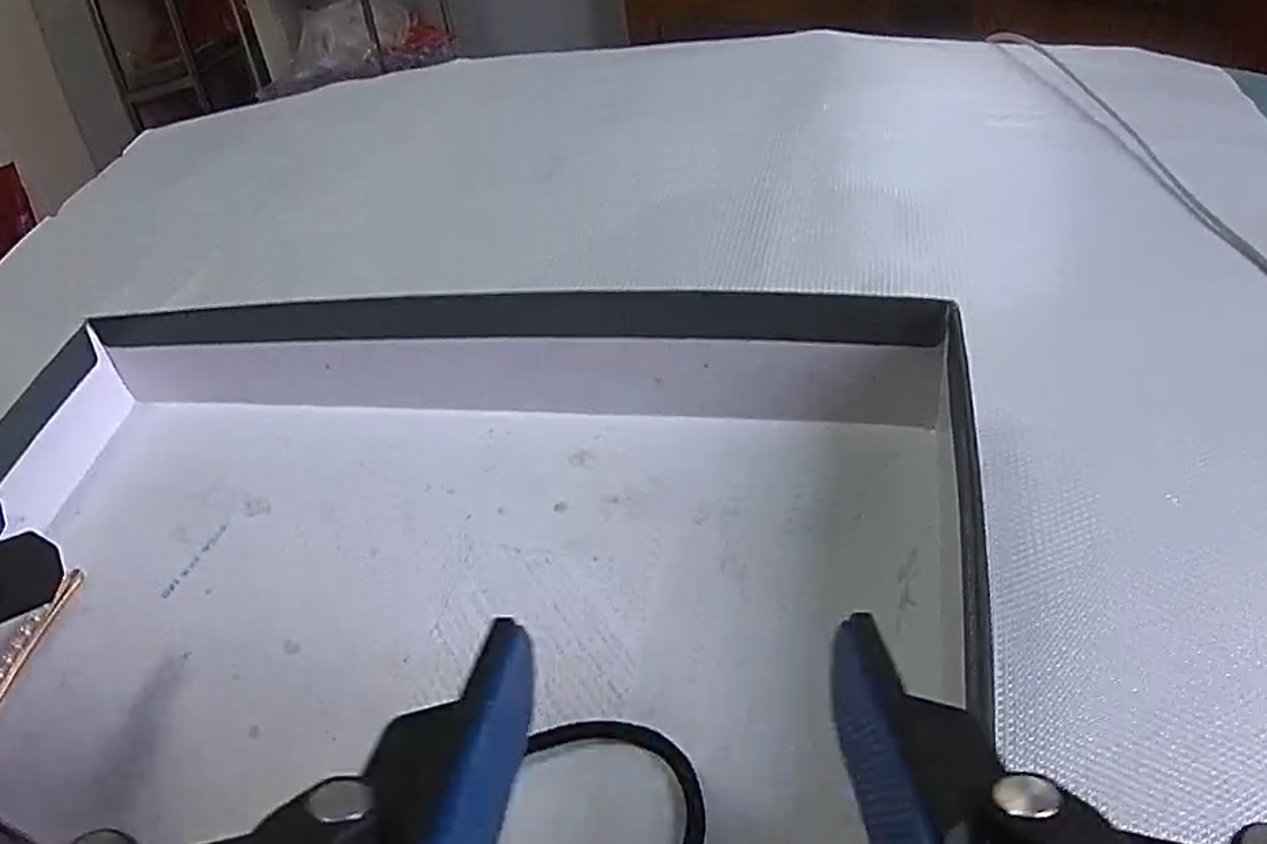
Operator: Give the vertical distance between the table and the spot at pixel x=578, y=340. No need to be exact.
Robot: Around 1 inch
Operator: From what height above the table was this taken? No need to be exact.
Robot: Around 6 inches
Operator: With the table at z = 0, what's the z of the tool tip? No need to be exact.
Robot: Around 2 inches
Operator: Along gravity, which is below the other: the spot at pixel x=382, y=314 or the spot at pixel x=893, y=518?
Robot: The spot at pixel x=893, y=518
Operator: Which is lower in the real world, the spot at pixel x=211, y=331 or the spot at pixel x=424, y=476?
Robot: The spot at pixel x=424, y=476
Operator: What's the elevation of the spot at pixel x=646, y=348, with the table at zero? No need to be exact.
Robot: Around 1 inch
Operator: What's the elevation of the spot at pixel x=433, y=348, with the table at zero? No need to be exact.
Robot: Around 1 inch
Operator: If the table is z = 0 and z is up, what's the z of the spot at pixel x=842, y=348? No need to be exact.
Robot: Around 1 inch
